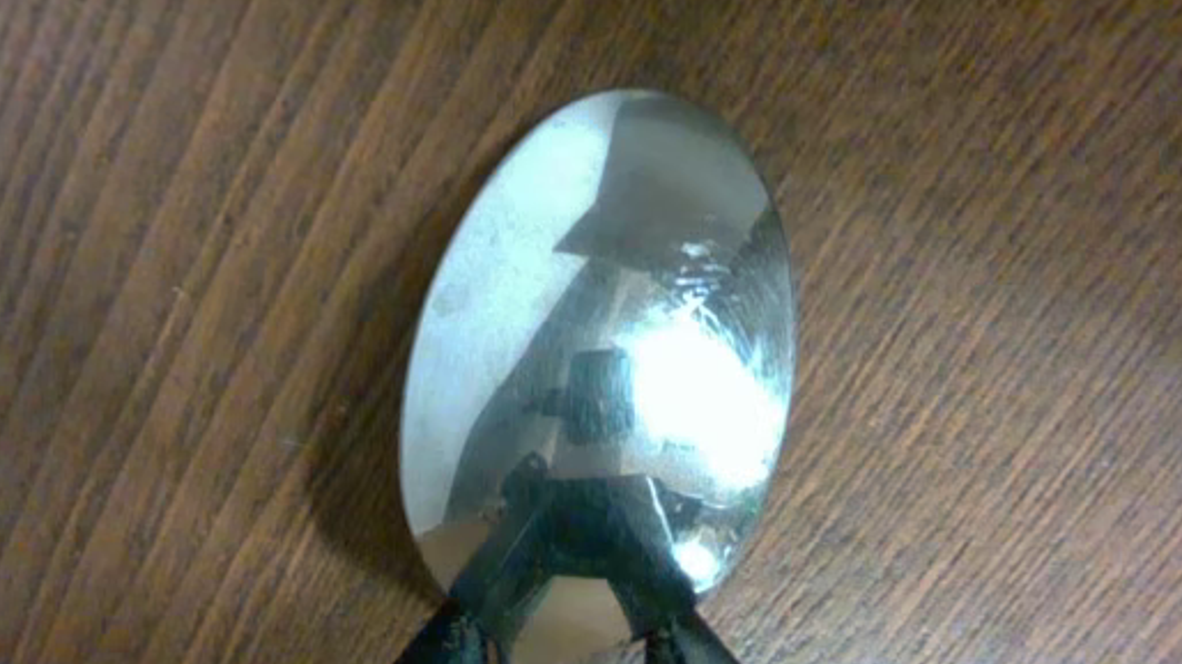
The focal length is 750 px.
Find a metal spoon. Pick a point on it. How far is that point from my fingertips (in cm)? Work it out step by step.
Where the fingertips would meet: pixel (564, 633), depth ≈ 9.5 cm
Metal spoon: pixel (603, 352), depth ≈ 8.1 cm
Forward = object depth - fingertip depth = 8.1 - 9.5 = -1.4 cm
Right of the fingertips ≈ 0.4 cm
Down from the fingertips ≈ -3.6 cm
Total distance = √(forward² + right² + down²) = √((-1.4)² + 0.4² + (-3.6)²) = 3.9 cm
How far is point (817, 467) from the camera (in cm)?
9.5
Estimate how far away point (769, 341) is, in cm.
8.4
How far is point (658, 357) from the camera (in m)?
0.081
